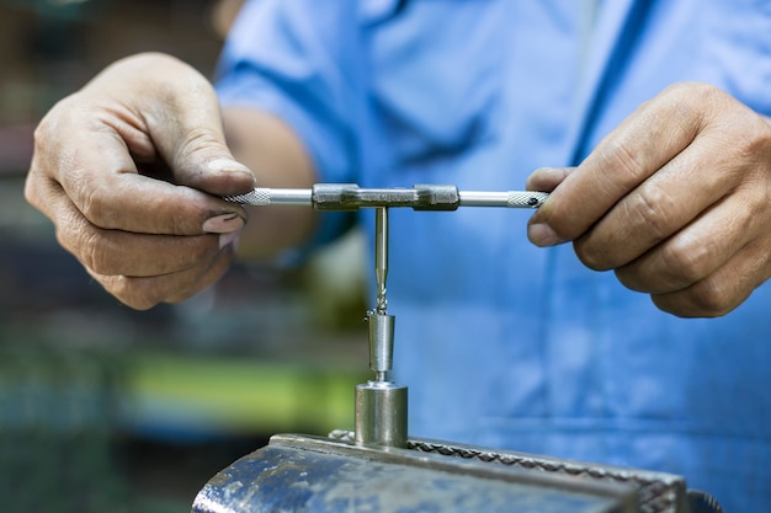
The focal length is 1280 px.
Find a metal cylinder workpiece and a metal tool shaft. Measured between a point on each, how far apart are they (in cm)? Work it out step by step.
Metal cylinder workpiece: pixel (381, 343), depth ≈ 50.6 cm
Metal tool shaft: pixel (389, 198), depth ≈ 49.1 cm
Gap in the image plane ≈ 5.7 cm
Depth gap = 50.6 - 49.1 = 1.5 cm
Distance = √(gap in the image plane² + depth gap²) = √(5.7² + 1.5²) = 5.9 cm
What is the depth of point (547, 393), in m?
0.690
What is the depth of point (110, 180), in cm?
52.1
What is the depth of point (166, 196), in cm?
51.5
